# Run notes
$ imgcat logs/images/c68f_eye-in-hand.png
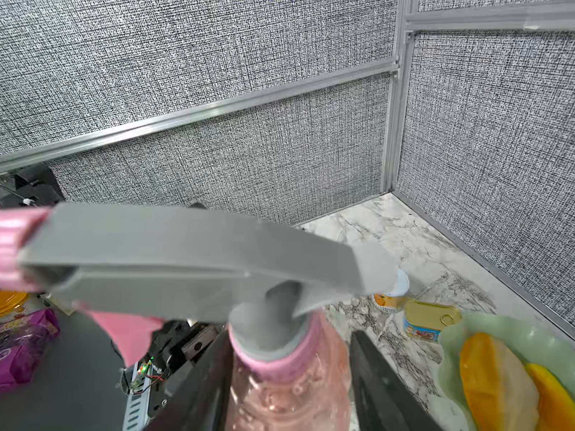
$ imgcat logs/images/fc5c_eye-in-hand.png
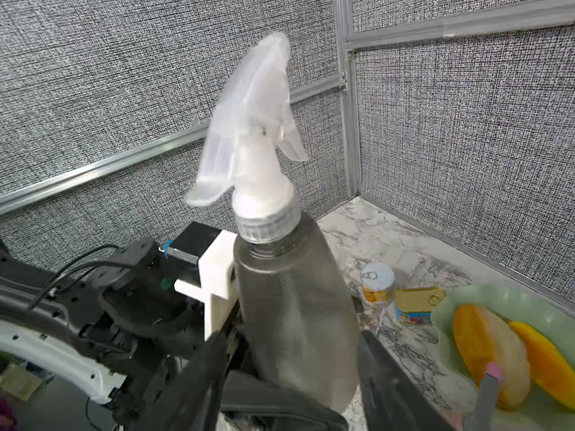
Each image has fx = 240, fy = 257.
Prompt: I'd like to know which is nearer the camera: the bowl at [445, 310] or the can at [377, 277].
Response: That would be the bowl.

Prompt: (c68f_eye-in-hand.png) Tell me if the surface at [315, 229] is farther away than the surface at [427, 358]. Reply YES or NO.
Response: YES

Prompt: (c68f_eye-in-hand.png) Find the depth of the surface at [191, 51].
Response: Maybe 53.8 cm.

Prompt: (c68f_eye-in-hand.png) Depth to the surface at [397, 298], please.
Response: The camera is 50.4 cm from the surface at [397, 298].

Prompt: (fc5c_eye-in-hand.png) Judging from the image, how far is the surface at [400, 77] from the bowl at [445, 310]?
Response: 52.1 cm

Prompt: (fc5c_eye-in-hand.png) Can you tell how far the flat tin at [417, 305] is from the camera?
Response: 48.6 cm or so.

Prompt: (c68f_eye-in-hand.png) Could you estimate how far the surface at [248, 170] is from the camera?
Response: 71.9 cm or so.

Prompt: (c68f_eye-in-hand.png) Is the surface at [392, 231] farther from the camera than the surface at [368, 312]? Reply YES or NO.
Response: YES

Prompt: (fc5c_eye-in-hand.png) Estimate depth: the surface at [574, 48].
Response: That's 34.5 cm.

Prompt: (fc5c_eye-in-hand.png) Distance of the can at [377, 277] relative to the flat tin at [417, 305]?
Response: About 9.2 cm apart.

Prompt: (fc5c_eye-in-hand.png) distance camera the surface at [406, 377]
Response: Close to 6.8 cm.

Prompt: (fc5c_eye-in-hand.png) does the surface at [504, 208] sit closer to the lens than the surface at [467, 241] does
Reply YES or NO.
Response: YES

